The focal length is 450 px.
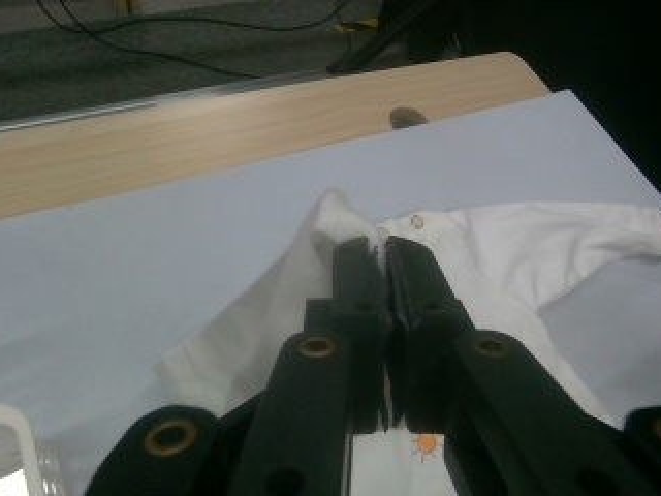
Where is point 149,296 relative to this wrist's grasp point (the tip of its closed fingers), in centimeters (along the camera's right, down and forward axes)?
(-14.2, 2.8, 21.2)

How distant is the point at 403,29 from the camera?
138.1 centimetres

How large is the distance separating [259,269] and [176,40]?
1274 millimetres

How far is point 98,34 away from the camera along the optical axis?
130.3 centimetres

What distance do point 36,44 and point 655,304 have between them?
151.6 centimetres

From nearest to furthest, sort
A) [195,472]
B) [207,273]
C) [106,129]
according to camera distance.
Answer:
1. [195,472]
2. [207,273]
3. [106,129]

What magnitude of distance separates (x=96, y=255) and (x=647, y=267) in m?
0.528

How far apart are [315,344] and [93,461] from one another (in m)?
0.266

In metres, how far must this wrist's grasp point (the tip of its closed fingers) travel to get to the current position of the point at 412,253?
0.012

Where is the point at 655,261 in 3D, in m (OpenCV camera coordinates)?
(0.351, 0.015, 0.477)

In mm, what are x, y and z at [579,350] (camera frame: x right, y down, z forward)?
(223, 92, 397)

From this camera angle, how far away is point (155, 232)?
350mm

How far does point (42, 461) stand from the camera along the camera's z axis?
21.1 cm

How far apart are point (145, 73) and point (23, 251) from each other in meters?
1.129

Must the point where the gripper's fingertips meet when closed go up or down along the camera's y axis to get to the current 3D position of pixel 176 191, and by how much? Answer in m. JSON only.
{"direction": "up", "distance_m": 0.054}

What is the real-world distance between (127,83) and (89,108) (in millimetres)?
130

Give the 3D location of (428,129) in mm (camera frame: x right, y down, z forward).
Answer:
(106, -129, 485)

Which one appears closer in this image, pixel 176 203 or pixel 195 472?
pixel 195 472

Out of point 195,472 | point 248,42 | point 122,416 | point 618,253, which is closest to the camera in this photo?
point 195,472

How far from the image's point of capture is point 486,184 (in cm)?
46.6

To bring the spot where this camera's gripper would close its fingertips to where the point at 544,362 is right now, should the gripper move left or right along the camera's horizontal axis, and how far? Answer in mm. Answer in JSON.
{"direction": "right", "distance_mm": 169}

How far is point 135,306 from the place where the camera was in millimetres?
319

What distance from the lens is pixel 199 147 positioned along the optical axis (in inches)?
16.69

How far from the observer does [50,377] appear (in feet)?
0.937

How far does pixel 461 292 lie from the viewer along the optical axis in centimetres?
38.7

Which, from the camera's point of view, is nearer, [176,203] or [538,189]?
[176,203]

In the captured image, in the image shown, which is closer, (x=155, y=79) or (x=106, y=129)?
(x=106, y=129)
